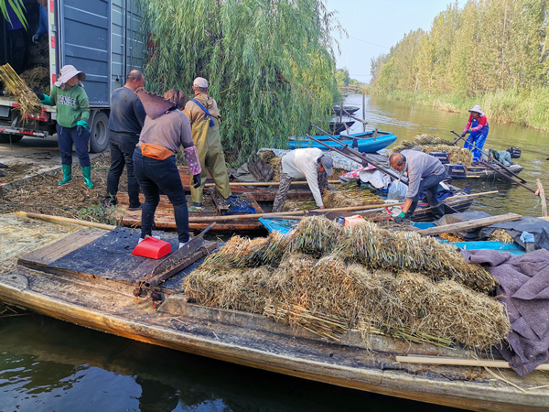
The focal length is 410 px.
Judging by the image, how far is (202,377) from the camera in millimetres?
3672

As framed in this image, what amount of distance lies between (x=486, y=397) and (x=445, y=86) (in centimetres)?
4557

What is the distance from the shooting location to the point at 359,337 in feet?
11.2

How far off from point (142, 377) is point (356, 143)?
9.80 m

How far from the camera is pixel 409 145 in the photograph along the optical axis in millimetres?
12867

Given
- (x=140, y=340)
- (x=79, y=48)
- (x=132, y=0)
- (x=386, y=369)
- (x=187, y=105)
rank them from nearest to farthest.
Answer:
1. (x=386, y=369)
2. (x=140, y=340)
3. (x=187, y=105)
4. (x=79, y=48)
5. (x=132, y=0)

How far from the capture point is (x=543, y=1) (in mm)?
25141

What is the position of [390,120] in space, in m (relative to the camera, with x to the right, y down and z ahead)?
(7.57, -5.59, 26.80)

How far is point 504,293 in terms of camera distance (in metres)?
3.43

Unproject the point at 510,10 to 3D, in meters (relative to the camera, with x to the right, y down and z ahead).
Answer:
(17.33, -14.37, 30.16)

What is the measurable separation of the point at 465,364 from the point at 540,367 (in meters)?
0.54

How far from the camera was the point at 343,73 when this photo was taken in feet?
127

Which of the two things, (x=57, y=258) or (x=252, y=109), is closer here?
(x=57, y=258)

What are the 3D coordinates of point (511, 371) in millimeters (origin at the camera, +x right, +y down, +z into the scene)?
(1858, 1298, 3221)

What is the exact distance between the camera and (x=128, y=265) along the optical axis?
4.24 meters

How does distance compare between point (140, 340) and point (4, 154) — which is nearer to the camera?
point (140, 340)

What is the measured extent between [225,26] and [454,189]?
5721mm

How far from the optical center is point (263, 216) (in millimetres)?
6000

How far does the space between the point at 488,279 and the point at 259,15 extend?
6649 mm

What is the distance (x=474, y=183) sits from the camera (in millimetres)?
11828

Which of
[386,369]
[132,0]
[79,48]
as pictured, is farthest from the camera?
[132,0]

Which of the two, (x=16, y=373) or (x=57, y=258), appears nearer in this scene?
(x=16, y=373)

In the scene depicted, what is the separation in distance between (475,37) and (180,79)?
34.8 meters
